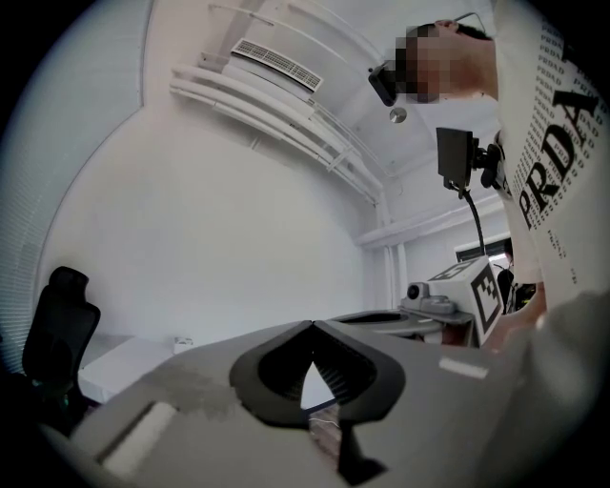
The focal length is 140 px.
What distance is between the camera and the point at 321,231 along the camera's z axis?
5.688 ft

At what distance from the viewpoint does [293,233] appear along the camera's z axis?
1.503 m

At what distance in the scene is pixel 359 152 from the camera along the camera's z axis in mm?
1805

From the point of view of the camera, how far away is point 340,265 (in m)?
1.770

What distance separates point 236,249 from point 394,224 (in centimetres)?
177.3

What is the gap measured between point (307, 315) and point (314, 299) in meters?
0.172

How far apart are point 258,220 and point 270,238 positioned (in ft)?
0.677

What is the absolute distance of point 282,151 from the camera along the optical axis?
1.721 m

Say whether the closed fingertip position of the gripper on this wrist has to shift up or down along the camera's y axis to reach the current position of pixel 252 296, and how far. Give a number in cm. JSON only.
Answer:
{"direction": "down", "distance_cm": 37.9}

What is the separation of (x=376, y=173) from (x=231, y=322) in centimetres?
282.4

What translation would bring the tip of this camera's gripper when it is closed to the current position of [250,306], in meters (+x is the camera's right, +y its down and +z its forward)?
(-0.476, 0.453, 0.982)

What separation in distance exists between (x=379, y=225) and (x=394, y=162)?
1.228 metres

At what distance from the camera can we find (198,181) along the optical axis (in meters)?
1.075

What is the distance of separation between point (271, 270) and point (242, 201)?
0.707 meters

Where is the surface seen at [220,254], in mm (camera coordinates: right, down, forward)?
(-702, 71, 1068)

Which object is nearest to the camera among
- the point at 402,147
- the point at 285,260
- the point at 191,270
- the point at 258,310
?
the point at 191,270

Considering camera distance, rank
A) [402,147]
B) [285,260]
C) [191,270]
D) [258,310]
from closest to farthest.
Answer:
[191,270], [258,310], [285,260], [402,147]

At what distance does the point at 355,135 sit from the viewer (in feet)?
5.470

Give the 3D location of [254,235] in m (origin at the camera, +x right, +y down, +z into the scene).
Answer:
(-0.481, -0.086, 1.262)

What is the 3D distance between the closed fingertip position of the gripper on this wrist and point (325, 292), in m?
1.520

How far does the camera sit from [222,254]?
3.524 feet

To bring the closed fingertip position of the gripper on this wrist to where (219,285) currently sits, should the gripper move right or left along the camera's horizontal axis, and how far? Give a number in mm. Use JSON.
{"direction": "left", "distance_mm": 691}

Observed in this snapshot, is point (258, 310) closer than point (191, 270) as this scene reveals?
No

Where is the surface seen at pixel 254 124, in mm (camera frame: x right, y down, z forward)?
(-572, -1335, 1257)

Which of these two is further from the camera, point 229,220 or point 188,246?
point 229,220

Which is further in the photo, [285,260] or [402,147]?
[402,147]

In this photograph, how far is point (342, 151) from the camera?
5.075ft
